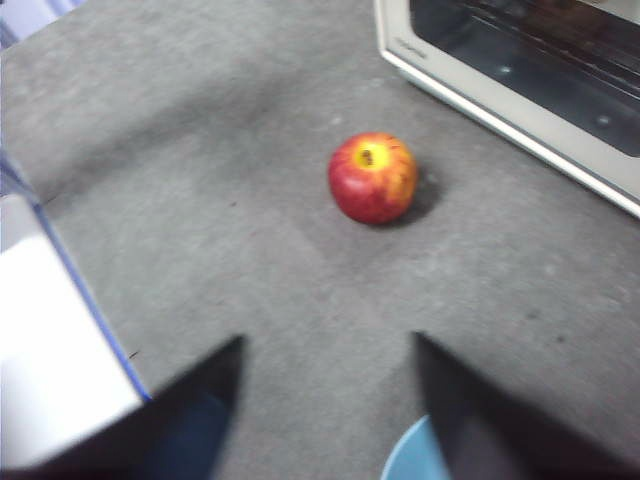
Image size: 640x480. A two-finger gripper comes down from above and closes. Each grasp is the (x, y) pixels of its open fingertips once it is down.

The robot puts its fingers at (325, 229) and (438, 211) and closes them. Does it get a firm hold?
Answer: No

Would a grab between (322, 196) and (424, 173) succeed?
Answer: Yes

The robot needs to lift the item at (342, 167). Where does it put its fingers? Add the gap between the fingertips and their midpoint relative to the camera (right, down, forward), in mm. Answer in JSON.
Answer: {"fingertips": [[320, 194], [427, 175]], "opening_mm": 90, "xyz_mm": [38, -45, 376]}

